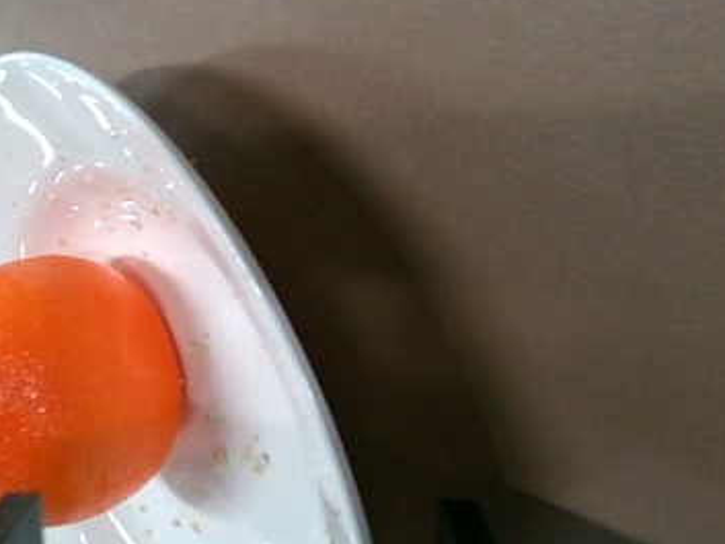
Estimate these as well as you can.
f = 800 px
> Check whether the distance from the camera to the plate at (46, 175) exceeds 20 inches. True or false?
false
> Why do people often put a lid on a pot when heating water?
A lid keeps heat in, so the water boils sooner.
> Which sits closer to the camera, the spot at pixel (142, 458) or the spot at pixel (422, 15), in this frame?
the spot at pixel (422, 15)
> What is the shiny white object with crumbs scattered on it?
It is a plate.
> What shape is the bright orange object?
It looks rounded, with a smooth curved outline.
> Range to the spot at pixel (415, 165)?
roughly 6.2 inches
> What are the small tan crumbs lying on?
The crumbs are lying on the white plate.
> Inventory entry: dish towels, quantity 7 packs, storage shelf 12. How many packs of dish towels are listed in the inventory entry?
7 packs
